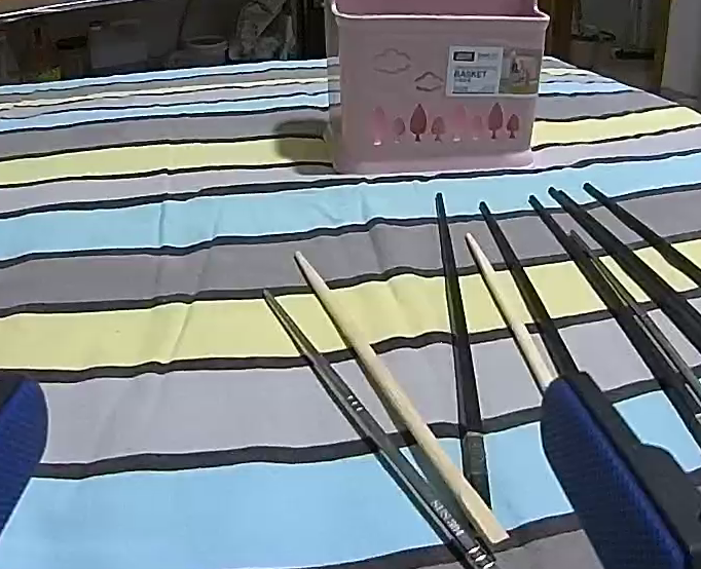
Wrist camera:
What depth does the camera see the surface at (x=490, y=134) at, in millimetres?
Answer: 424 millimetres
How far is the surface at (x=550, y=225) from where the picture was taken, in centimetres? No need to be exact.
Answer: 36 centimetres
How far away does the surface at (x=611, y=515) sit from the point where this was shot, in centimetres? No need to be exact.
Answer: 8 centimetres
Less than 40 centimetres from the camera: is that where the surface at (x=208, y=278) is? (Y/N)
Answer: Y
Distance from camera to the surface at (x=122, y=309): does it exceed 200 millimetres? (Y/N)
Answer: Y
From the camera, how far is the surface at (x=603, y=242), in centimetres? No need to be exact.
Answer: 34 centimetres
